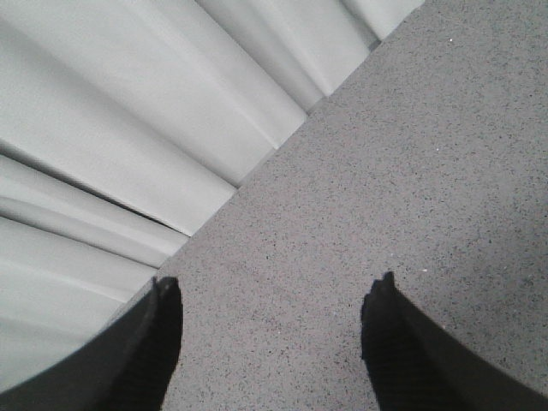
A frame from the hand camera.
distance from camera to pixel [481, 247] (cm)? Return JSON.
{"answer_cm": 43}
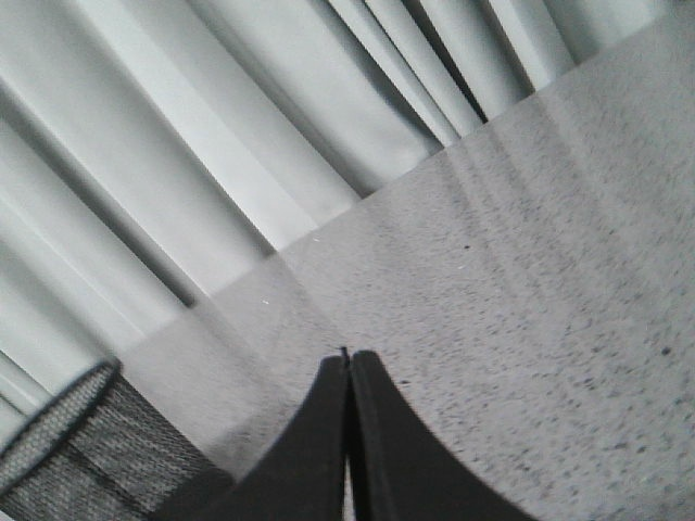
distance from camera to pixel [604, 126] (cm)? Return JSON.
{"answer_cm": 39}
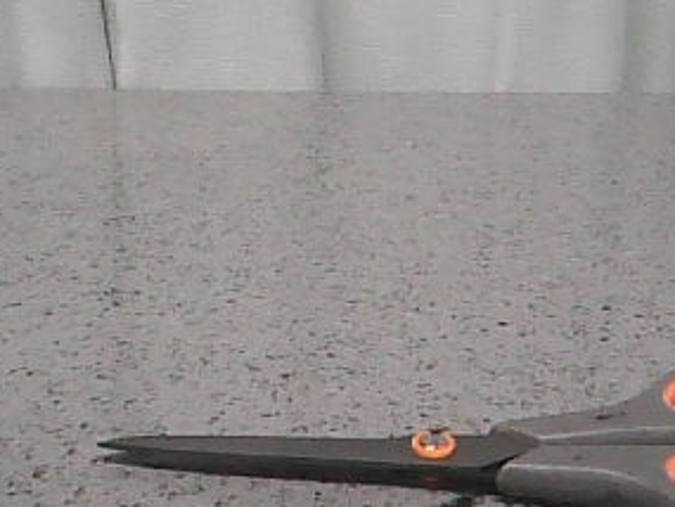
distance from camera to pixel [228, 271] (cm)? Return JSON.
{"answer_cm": 40}
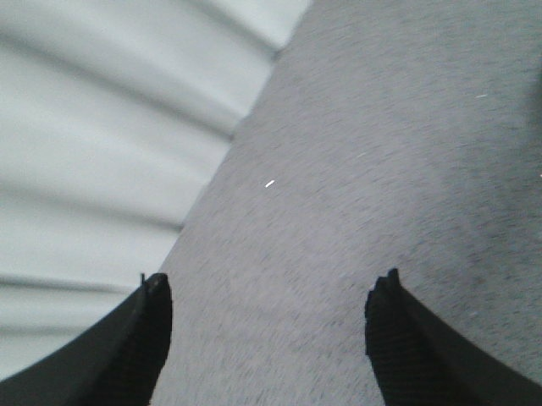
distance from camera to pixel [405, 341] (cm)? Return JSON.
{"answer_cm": 9}
